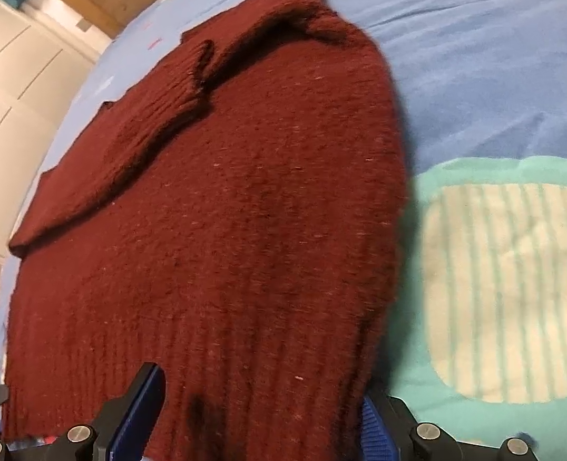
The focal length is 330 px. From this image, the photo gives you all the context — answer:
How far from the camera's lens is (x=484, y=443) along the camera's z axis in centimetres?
7.2

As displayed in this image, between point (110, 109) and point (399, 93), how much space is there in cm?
32.0

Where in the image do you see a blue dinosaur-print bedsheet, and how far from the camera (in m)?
(499, 95), 0.120 m

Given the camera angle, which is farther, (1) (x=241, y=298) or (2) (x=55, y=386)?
(2) (x=55, y=386)

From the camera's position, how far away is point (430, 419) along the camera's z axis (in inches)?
3.38

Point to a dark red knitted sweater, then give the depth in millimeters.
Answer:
(209, 216), 155 millimeters

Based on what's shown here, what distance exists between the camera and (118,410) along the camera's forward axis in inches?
2.92

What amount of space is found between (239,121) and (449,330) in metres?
0.156

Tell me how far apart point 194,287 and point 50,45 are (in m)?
2.115

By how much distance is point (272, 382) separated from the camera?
0.352 feet

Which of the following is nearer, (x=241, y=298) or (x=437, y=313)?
(x=437, y=313)

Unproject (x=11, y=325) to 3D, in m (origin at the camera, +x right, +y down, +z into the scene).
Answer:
(-0.342, 0.105, 0.293)

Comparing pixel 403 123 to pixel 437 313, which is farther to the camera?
pixel 403 123

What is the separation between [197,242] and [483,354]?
131 millimetres

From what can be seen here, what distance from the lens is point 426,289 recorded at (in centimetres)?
10.7

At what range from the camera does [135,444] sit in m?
0.071

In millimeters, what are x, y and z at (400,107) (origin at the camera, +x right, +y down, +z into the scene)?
(58, -62, 147)

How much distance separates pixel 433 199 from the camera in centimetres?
11.7

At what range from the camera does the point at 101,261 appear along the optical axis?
0.668ft
